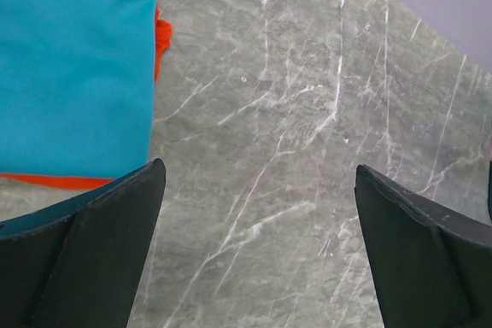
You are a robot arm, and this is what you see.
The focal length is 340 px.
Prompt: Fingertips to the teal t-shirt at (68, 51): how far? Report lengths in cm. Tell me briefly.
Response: About 18.1 cm.

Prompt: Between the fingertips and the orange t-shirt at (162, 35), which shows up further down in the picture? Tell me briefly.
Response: In the picture, the fingertips appear further down.

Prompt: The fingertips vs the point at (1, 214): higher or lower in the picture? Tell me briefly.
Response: The fingertips are higher in the picture.

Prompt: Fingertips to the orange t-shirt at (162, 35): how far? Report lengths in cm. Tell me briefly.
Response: About 25.5 cm.

